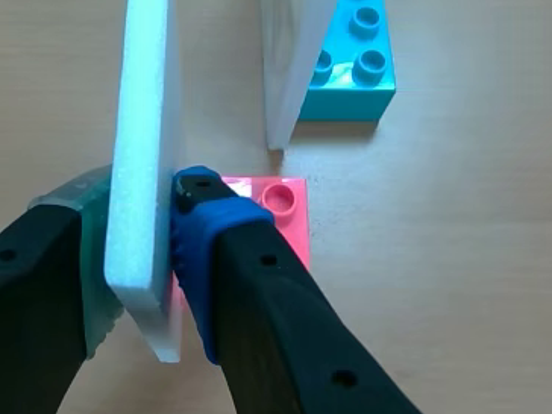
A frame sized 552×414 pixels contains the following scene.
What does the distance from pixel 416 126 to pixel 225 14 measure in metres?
0.08

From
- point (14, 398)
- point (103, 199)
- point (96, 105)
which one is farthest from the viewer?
point (96, 105)

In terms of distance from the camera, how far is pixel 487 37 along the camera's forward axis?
0.23m

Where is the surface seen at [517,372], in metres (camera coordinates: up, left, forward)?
(-0.049, -0.071, 0.185)

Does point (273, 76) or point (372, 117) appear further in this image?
point (372, 117)

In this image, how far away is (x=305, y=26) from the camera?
131 millimetres

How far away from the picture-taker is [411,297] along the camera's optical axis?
0.619 feet

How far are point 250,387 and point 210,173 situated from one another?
1.92 inches

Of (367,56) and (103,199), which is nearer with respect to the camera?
(103,199)

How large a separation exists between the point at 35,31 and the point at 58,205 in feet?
0.43

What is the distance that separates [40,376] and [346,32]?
139mm

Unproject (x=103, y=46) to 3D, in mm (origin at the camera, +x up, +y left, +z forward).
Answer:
(58, 62, 207)

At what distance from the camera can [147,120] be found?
0.09 metres

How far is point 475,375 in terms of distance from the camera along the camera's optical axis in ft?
0.60

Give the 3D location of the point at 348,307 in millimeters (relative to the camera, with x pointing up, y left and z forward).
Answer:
(-30, -21, 185)

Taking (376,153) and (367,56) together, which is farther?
(376,153)

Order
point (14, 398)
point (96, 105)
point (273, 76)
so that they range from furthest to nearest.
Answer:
point (96, 105), point (273, 76), point (14, 398)

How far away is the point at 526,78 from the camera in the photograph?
221 millimetres

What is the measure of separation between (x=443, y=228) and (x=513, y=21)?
0.294ft

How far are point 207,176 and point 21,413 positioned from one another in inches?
2.14

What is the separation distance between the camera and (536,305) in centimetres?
19.2

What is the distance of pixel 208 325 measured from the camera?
0.11 m

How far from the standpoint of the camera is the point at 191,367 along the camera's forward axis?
0.17 m
